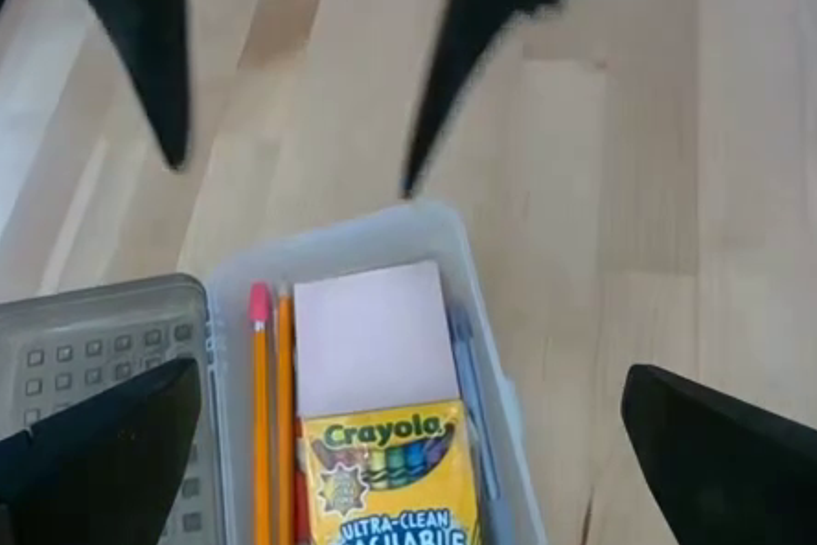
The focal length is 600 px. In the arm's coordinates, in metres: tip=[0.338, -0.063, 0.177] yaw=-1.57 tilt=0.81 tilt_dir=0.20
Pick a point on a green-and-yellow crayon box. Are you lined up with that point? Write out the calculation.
Green-and-yellow crayon box: pixel (391, 505)
Where the gripper would land if it went straight down: (462, 493)
Gap right in the picture ≈ -0.029 m
Gap up in the picture ≈ -0.004 m
Picture right, in the arm's axes = (cos(yaw), sin(yaw)) = (cos(-1.57), sin(-1.57)) = (0.001, -1.000)
Picture up, in the arm's axes = (-sin(yaw), cos(yaw)) = (1.000, 0.001)
Move = gap right × picture right + gap up × picture up = -0.029 × (0.001, -1.000) + (-0.004) × (1.000, 0.001) = (-0.004, 0.029) m
Target = tip + move = (0.338, -0.063) + (-0.004, 0.029) = (0.334, -0.034) m
Distance to move = √((-0.004)² + 0.029²) = 0.029 m
Lined up (within 0.02 m)? 0.029 ≥ 0.02, so no
